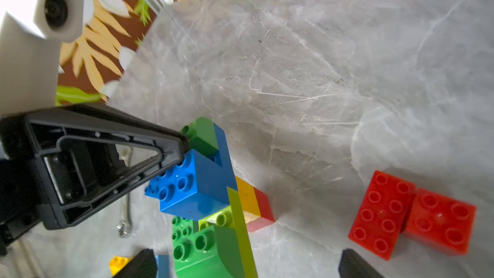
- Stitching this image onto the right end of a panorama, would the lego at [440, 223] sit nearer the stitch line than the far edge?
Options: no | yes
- no
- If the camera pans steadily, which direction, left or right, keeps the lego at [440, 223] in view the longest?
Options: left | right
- right
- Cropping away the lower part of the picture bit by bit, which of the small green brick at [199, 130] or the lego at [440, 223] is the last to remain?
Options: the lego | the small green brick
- the small green brick
